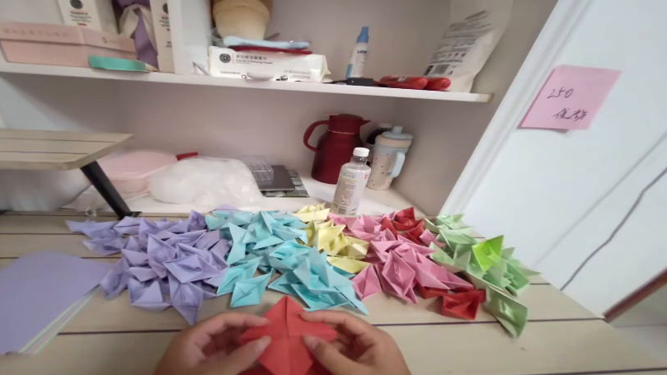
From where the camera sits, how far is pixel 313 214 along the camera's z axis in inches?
20.16

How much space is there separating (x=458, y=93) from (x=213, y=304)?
1.986 feet

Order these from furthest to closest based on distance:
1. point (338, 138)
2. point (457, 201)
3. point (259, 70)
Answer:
point (338, 138), point (457, 201), point (259, 70)

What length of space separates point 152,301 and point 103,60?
1.495ft

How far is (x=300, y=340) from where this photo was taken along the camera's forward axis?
0.859ft

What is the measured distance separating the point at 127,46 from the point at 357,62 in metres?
0.489

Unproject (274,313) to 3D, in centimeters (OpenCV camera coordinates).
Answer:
(-6.3, 17.5, 27.8)

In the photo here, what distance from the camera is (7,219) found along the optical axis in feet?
1.337

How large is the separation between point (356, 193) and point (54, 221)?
0.621 meters

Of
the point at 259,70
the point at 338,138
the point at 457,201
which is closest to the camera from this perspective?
the point at 259,70

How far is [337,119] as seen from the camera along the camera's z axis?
74.7 centimetres

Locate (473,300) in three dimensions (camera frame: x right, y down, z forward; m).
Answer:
(0.178, 0.197, 0.399)

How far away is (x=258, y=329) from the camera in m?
0.261

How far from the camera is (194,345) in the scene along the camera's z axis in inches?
8.89

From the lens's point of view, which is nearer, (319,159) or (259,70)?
(259,70)

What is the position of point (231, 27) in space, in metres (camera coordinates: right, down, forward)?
(-0.217, -0.460, 0.506)

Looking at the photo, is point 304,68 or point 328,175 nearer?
point 304,68

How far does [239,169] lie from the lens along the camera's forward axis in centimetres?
64.1

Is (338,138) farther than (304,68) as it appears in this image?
Yes

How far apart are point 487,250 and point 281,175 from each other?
54.2 centimetres

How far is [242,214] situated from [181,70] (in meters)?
0.332

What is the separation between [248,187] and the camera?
594 mm

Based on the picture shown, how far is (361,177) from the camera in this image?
22.33 inches
